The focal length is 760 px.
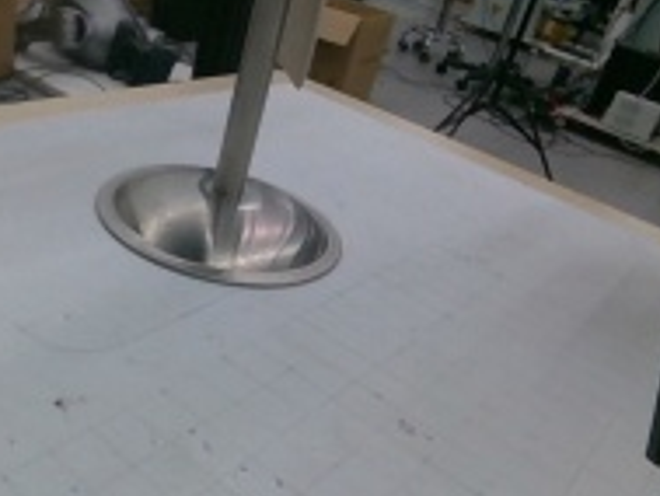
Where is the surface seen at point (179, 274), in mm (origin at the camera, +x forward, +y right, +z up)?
(392, -80, -14)

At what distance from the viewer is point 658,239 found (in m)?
0.691

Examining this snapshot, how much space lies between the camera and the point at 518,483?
32.5 cm

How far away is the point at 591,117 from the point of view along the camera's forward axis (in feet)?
11.652

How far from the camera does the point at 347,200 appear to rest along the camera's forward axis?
0.544 meters

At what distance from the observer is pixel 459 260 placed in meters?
0.508

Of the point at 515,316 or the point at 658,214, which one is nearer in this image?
the point at 515,316

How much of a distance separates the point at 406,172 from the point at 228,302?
11.36 inches

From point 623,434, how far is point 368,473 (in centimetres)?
14.6

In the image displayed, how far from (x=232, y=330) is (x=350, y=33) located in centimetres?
252.7

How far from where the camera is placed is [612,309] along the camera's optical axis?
19.98 inches

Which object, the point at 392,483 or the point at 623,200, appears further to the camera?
the point at 623,200

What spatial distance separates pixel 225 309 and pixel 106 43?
2.334m

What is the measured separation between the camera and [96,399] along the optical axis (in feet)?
0.947

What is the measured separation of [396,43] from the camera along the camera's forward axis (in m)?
3.945

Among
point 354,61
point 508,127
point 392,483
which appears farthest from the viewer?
point 508,127

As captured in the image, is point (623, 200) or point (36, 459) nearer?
point (36, 459)

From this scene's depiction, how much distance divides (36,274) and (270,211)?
0.163m

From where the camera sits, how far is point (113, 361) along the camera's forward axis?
0.314m

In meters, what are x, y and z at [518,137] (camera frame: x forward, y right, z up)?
(3.193, 0.734, 0.437)

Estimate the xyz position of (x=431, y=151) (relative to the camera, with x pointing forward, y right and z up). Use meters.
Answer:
(0.701, 0.087, 0.085)

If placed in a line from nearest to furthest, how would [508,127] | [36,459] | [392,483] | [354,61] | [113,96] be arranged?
[36,459] → [392,483] → [113,96] → [354,61] → [508,127]

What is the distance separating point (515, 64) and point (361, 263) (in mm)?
3455
